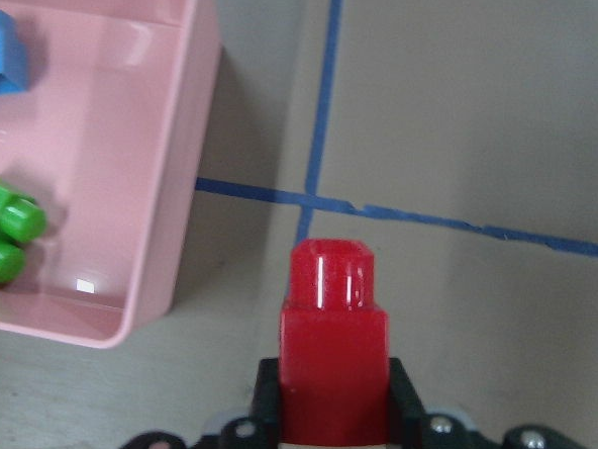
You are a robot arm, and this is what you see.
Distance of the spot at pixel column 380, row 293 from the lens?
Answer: Around 33.6 cm.
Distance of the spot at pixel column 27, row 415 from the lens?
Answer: Around 32.8 cm.
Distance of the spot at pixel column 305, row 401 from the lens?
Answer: Around 13.0 cm.
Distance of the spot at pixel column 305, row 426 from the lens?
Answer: Around 11.4 cm.
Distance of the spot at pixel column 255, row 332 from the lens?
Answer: Around 33.3 cm.
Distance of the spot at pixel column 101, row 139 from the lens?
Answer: Around 35.1 cm.
